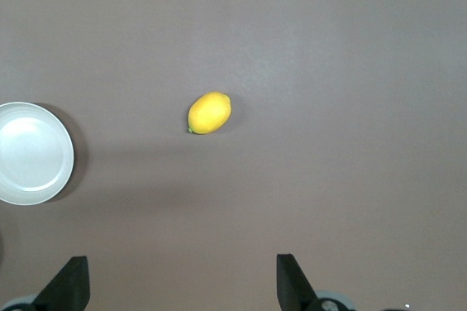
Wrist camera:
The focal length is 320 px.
In camera coordinates, the lemon at pixel column 208, row 114 has a depth of 55.4 cm.
For the lemon at pixel column 208, row 114, the width is 7.5 cm.
